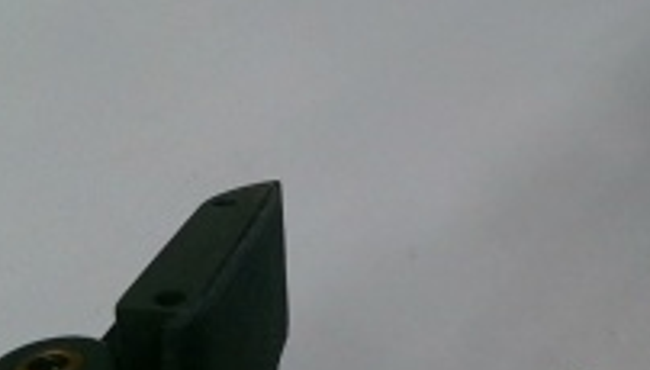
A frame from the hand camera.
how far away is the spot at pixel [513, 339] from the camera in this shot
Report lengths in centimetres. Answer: 19.5 cm from the camera.
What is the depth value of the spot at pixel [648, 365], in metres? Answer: 0.187 m from the camera.
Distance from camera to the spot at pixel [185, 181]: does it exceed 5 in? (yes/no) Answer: Yes
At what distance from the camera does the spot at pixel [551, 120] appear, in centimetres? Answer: 25.3 cm from the camera.
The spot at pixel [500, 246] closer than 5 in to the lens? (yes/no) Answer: No
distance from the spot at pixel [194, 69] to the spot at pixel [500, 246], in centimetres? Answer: They're about 13.3 cm apart.
